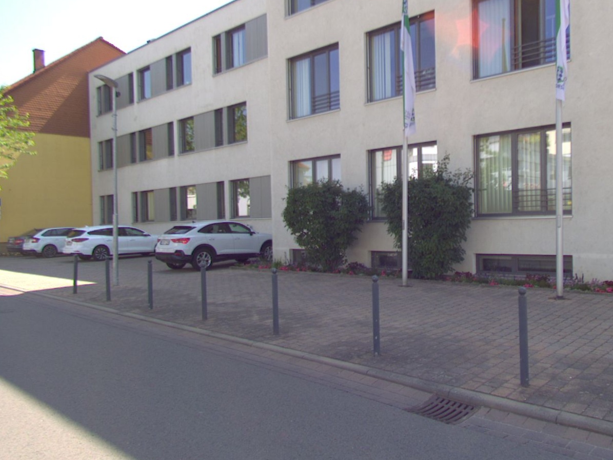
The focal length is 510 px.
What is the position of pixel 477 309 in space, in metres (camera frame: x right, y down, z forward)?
(2.80, 1.26, 8.09)

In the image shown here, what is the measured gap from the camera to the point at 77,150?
33.9 metres

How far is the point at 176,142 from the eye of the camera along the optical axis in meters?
26.8

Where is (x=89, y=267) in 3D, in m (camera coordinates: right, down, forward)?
(-8.46, 1.42, 21.52)

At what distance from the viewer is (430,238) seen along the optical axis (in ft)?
36.9

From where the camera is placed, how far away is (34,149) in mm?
32360

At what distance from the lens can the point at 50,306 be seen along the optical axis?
11483 mm

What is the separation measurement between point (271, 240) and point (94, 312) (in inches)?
352

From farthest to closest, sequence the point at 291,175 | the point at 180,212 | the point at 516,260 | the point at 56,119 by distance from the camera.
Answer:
the point at 56,119 → the point at 180,212 → the point at 291,175 → the point at 516,260

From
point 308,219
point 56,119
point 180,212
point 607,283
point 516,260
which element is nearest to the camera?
point 607,283

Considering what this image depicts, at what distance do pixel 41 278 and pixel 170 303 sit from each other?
9075mm

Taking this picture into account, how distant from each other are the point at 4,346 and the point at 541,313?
7.56 m

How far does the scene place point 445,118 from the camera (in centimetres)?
1245

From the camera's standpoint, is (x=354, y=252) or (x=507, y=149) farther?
(x=354, y=252)

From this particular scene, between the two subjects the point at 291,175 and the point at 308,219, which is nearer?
the point at 308,219

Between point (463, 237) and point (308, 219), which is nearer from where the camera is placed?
point (463, 237)

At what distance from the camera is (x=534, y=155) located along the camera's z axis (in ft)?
37.1

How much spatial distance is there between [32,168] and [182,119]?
11.7 meters

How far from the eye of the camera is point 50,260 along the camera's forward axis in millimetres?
26571

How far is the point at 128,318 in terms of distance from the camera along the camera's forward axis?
9.28m

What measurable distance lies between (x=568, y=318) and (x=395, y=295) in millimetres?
3651

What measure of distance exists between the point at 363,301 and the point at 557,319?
11.9 feet

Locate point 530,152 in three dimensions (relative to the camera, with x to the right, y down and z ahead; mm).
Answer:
(5227, -1751, 11382)
